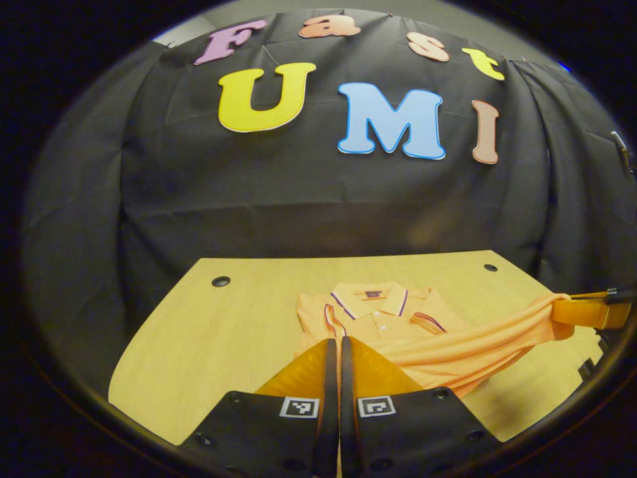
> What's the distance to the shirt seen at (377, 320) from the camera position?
39.8 centimeters.
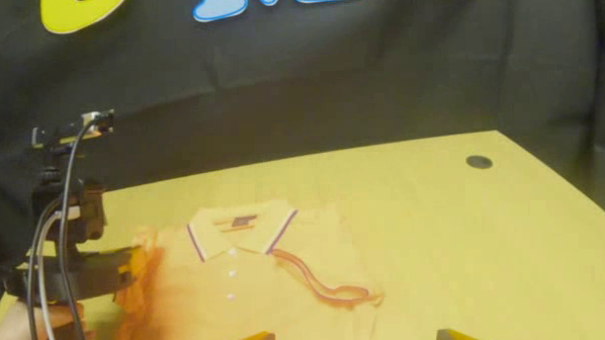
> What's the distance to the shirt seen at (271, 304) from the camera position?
33.7 centimeters.
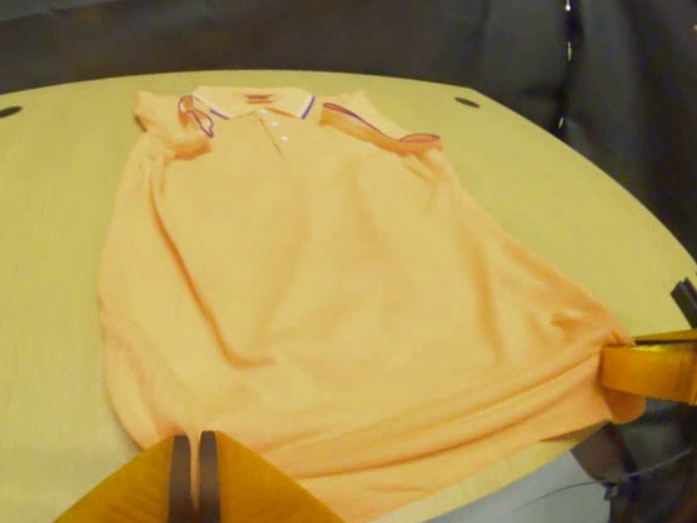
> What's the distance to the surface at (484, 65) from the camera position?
91.2 centimeters.
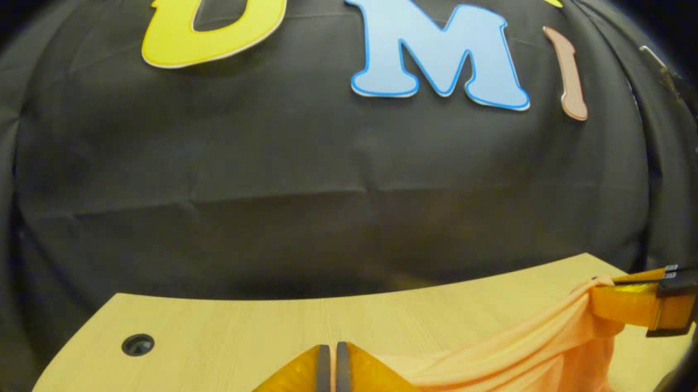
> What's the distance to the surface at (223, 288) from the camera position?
43.1 centimeters.
